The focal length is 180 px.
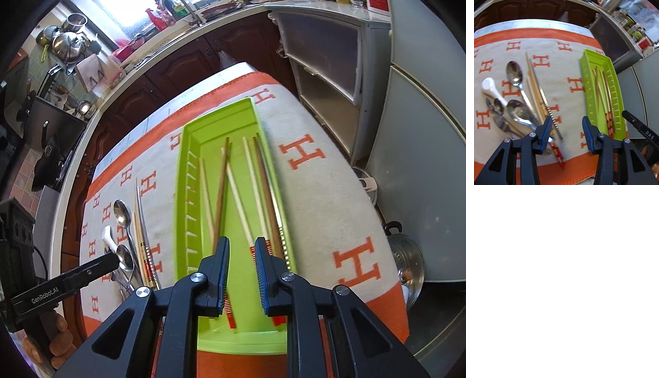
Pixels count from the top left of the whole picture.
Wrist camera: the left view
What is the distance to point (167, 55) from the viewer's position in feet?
2.030

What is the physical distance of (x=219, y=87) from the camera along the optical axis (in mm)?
352

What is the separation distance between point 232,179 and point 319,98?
2.729ft

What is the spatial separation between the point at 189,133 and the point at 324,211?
0.746ft

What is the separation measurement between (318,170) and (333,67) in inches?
22.31

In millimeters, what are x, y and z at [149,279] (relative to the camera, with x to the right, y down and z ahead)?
(-138, 120, 225)

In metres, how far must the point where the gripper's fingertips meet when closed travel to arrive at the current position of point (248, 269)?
0.065

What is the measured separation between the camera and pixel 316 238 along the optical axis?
0.551 feet

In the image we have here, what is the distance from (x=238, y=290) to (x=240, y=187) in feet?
0.406

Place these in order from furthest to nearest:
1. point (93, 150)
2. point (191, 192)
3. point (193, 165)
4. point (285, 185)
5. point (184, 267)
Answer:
point (93, 150)
point (193, 165)
point (191, 192)
point (285, 185)
point (184, 267)

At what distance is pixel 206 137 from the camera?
0.911 ft

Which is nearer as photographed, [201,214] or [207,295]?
[207,295]

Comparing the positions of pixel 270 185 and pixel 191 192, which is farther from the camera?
pixel 191 192

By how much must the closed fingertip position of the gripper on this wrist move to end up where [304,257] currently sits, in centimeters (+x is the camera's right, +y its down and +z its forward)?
(6.3, 2.1, 3.6)

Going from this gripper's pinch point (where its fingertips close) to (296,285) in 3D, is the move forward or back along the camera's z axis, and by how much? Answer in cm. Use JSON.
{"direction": "back", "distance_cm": 5.5}

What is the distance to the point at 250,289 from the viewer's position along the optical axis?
172 millimetres

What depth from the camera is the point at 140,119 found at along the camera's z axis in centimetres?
88.5

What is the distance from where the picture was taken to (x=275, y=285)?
0.077m

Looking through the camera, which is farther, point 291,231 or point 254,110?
point 254,110

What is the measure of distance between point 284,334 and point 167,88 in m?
1.090

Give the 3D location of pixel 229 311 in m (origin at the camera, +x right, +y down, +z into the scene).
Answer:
(-0.012, 0.121, 0.167)

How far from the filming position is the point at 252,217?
20.4 cm

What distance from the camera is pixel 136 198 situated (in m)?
0.311

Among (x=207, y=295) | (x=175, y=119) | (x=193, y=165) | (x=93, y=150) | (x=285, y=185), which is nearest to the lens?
(x=207, y=295)

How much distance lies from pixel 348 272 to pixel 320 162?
0.129 metres

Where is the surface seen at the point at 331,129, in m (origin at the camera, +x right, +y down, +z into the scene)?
(0.474, -0.371, 0.798)

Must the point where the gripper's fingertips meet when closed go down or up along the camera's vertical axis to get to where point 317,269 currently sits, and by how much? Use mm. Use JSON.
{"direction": "down", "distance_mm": 32}
